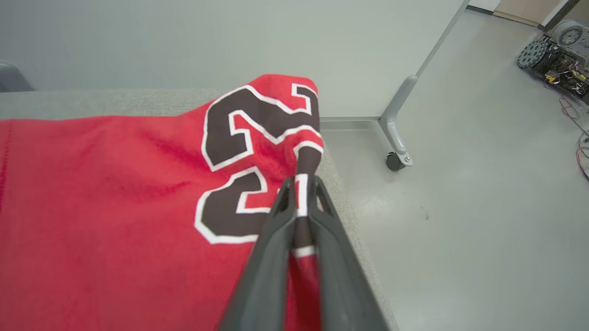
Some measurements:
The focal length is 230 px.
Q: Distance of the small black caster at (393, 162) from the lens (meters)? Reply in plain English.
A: Looks like 0.727 meters.
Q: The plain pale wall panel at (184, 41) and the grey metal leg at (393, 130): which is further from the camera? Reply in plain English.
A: The grey metal leg is further away.
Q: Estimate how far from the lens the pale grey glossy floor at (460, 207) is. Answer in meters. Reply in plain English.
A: Its depth is about 0.709 meters.
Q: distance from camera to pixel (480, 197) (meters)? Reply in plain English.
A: I'd say 0.749 meters.
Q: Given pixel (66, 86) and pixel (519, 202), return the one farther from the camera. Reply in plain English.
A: Probably pixel (519, 202).
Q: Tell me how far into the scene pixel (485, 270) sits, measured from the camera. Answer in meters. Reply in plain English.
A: 0.595 meters, roughly.
